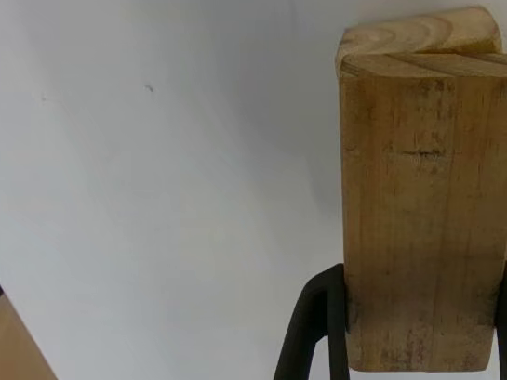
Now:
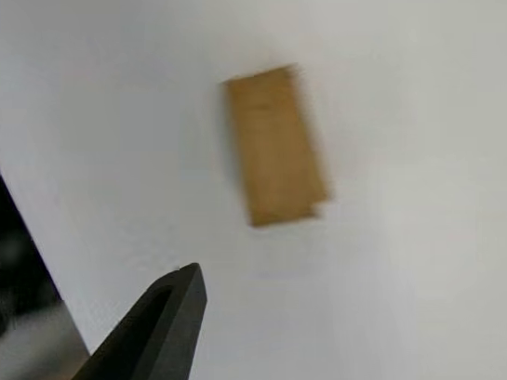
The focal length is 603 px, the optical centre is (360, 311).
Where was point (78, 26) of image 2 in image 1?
out of view
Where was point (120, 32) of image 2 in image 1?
out of view
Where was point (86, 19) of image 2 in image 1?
out of view
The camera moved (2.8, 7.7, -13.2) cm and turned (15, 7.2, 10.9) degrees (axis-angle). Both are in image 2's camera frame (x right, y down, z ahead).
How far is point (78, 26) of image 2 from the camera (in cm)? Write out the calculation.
Match in image 1: out of view, so can't triangulate
Estimated depth ≈ 30.5 cm
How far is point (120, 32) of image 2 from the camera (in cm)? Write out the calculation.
Match in image 1: out of view, so can't triangulate
Estimated depth ≈ 30.9 cm
